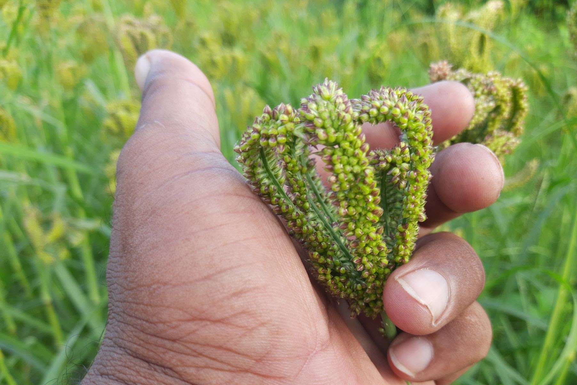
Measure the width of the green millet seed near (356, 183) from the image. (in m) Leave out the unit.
0.043
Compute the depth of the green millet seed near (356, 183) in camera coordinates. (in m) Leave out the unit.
0.145
